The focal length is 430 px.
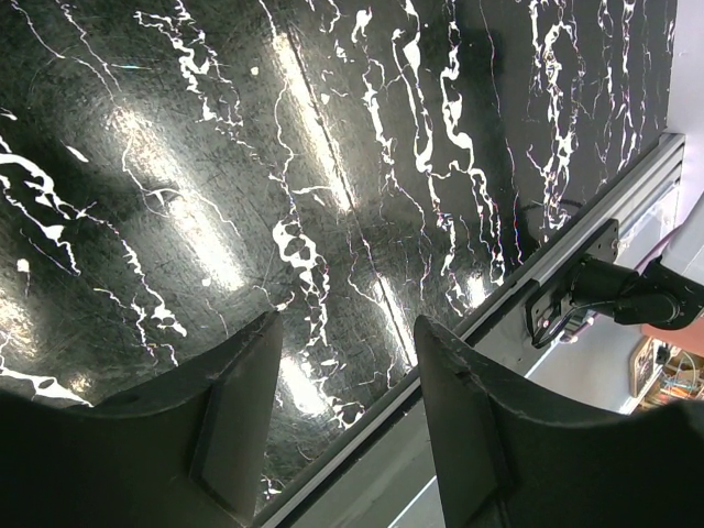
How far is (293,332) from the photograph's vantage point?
12.28 inches

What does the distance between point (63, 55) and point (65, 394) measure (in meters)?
0.171

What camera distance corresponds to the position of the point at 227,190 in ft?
0.827

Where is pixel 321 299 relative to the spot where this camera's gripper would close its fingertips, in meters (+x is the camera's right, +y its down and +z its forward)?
(-0.022, 0.004, 0.170)

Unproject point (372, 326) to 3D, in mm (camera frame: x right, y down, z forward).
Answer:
(16, 49, 360)

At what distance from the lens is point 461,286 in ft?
1.372

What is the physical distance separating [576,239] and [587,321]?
14.2 centimetres

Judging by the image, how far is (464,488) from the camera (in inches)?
3.43

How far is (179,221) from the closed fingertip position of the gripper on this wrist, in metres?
0.141

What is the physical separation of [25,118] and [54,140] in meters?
0.013

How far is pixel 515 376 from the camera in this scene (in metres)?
0.090

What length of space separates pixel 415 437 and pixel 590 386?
424 millimetres

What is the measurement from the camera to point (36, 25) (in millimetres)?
182

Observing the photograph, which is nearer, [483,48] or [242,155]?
[242,155]

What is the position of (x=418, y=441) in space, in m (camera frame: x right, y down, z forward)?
(0.068, 0.182, 0.449)

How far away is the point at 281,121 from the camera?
25.9cm

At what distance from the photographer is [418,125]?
1.066 ft

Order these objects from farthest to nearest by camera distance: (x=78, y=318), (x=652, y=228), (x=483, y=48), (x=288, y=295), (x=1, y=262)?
(x=652, y=228) > (x=483, y=48) > (x=288, y=295) > (x=78, y=318) > (x=1, y=262)

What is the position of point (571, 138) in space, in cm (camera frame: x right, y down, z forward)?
(23.5, -14.0, 45.9)

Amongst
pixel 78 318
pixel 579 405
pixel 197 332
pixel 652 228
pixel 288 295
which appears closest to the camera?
pixel 579 405

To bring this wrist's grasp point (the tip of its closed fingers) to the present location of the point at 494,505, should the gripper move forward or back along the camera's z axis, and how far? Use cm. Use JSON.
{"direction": "back", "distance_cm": 7.9}

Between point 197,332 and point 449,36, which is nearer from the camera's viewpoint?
point 197,332

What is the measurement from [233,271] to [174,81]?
0.365 feet

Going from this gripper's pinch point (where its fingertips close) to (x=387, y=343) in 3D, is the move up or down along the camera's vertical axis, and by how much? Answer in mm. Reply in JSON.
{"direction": "down", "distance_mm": 47}

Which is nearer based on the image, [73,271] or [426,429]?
[73,271]

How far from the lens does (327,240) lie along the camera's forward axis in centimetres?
30.6

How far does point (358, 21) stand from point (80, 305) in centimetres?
23.3
